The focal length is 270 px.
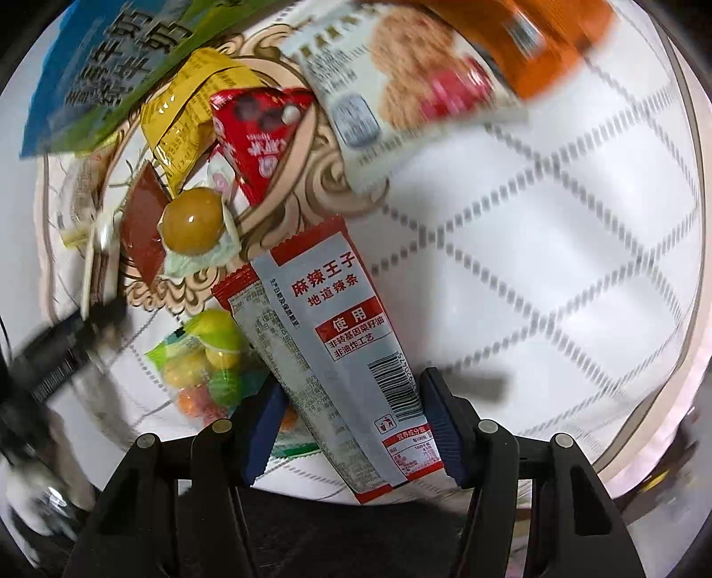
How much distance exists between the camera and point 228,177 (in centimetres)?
12.1

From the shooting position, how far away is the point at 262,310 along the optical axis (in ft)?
0.35

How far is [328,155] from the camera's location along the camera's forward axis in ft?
0.37

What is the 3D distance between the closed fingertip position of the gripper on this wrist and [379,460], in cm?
5.1

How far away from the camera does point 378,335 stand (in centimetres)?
11.3

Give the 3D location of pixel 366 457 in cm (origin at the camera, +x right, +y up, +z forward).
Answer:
(0.7, -8.3, 12.8)

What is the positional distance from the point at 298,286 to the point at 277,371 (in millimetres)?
39

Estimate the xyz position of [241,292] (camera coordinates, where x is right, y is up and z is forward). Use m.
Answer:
(-0.046, 0.003, 0.105)

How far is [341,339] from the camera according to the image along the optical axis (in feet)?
0.37

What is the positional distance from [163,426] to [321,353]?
0.21 meters

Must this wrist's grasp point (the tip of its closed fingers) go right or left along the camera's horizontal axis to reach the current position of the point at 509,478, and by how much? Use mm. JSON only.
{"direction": "right", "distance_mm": 39}

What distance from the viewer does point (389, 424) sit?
0.12 m

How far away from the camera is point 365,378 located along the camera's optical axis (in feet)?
0.39

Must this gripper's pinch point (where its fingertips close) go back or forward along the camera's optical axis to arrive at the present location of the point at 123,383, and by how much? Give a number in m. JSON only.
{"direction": "forward", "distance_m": 0.051}

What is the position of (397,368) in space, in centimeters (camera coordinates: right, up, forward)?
(1.9, -3.0, 11.7)

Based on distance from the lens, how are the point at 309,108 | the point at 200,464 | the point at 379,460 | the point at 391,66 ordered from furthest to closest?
the point at 379,460, the point at 309,108, the point at 391,66, the point at 200,464

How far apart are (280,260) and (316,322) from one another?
1.11 inches

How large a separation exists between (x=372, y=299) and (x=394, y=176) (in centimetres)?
5.2

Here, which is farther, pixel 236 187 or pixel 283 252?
pixel 236 187

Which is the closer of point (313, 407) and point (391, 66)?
point (391, 66)

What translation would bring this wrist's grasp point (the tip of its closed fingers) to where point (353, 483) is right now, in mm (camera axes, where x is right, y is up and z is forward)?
(-1, -68, 3)

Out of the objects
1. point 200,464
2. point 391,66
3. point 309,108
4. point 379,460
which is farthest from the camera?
point 379,460

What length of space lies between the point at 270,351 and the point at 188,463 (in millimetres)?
59

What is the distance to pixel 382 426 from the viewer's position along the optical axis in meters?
0.12

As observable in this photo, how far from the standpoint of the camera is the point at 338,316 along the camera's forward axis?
10.9 centimetres

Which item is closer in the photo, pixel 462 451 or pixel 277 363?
pixel 462 451

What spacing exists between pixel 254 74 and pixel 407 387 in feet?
0.61
